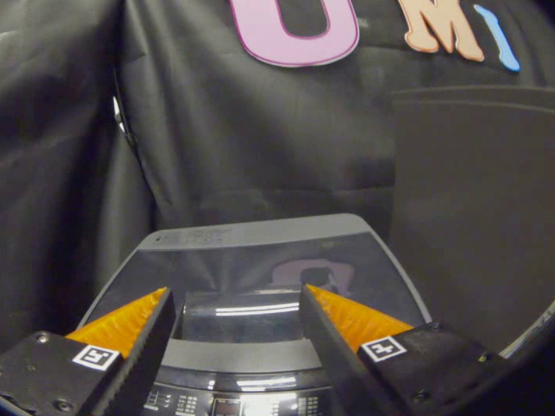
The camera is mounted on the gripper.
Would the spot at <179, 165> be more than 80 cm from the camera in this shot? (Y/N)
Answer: N.
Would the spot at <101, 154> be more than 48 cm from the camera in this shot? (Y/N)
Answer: N.
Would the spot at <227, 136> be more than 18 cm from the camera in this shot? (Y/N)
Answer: Y.
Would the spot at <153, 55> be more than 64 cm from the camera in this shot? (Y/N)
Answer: N.
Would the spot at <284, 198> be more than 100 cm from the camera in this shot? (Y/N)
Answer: N.
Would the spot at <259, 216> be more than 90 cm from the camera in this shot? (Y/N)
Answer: N.
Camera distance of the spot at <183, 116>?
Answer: The spot at <183, 116> sits about 42.0 cm away.
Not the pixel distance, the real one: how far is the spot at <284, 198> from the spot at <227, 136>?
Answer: Roughly 17.7 cm.
